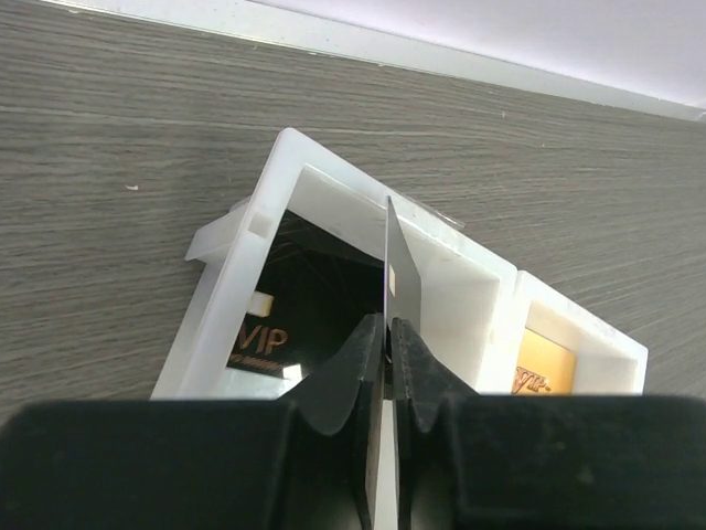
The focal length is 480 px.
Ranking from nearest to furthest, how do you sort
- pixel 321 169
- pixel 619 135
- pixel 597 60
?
pixel 321 169 → pixel 597 60 → pixel 619 135

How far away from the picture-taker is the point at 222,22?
9.05 inches

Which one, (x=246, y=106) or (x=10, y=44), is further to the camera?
(x=246, y=106)

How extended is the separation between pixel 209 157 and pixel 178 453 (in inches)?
8.17

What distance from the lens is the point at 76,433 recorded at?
3.4cm

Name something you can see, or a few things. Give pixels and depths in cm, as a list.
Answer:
- white tray [215, 320]: 14.3 cm

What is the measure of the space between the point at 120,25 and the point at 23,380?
0.15 meters

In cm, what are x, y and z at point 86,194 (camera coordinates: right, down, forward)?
(-10.5, -2.8, 19.8)

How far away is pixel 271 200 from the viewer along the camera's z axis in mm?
154

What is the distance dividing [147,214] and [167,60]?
0.07 m

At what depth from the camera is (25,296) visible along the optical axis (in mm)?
186

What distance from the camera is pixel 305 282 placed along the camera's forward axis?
201 millimetres

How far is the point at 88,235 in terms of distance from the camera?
0.20 metres

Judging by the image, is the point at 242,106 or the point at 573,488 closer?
the point at 573,488

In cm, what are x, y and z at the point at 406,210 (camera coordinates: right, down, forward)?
(2.1, -2.1, 18.4)

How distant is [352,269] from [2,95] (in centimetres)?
14.7

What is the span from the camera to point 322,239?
0.674 feet

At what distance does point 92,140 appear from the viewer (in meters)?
0.20
